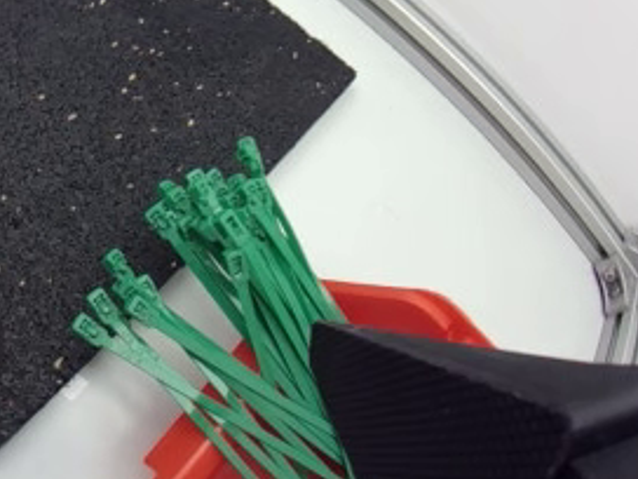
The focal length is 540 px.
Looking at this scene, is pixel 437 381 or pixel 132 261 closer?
pixel 437 381

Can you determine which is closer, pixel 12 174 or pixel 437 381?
pixel 437 381

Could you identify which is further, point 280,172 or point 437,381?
point 280,172

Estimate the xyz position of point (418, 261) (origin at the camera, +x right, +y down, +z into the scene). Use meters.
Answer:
(0.075, 0.017, 0.396)

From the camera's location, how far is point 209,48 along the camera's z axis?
358mm

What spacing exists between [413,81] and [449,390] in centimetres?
43.7

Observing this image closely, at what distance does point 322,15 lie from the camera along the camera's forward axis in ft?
1.466

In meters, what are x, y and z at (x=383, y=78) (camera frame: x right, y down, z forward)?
(0.061, -0.136, 0.450)

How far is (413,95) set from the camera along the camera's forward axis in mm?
462

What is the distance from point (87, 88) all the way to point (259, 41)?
0.139m

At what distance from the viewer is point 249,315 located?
22.6 cm

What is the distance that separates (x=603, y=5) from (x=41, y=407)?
505 millimetres

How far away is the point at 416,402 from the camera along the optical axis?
0.252 feet

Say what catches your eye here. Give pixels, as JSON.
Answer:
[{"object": "ties", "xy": [228, 304]}]

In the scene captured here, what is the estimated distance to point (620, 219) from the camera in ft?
1.663

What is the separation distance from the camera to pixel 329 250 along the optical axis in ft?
1.185

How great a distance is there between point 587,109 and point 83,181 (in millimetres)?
446

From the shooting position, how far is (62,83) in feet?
0.971
